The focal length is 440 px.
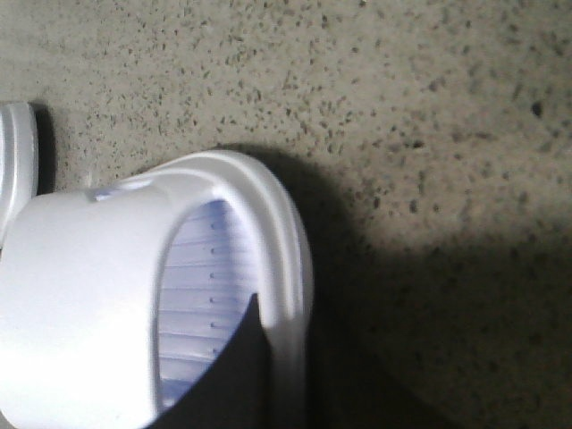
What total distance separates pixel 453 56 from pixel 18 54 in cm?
34.8

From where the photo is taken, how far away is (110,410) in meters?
0.118

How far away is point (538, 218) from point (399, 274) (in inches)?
1.37

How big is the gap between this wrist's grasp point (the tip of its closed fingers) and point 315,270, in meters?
0.019

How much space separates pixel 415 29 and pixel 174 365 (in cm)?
13.1

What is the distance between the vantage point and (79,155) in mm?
256

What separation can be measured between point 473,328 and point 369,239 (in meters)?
0.032

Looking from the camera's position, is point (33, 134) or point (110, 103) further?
point (33, 134)

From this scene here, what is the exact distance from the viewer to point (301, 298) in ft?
0.318

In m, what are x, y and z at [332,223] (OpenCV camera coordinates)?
(0.012, 0.005, 0.125)

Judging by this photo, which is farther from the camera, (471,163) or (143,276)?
(143,276)

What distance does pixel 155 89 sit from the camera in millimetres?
194

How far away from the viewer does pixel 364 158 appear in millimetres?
117

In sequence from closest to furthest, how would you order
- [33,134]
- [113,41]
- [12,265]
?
[12,265] < [113,41] < [33,134]

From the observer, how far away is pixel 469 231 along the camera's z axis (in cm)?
9.8

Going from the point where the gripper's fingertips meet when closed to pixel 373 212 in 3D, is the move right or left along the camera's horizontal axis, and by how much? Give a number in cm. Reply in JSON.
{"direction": "right", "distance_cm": 2.1}

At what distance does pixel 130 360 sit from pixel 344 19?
0.108 metres

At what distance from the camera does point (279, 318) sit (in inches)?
3.72

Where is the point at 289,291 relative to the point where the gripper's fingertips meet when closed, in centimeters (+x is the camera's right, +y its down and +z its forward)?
(-0.1, -1.3, -2.0)

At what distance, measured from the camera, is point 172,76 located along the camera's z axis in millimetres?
184

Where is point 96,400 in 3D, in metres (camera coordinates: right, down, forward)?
(-0.053, 0.053, 0.121)

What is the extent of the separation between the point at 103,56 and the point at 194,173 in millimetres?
140

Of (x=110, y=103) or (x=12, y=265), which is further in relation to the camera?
(x=110, y=103)

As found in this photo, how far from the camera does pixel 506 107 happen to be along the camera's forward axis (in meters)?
0.092

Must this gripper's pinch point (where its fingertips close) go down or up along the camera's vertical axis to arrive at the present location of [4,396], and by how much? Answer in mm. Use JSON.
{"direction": "down", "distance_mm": 29}

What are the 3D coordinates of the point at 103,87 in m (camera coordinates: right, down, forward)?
(-0.098, -0.062, 0.231)

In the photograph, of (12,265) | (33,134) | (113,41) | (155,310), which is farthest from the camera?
(33,134)
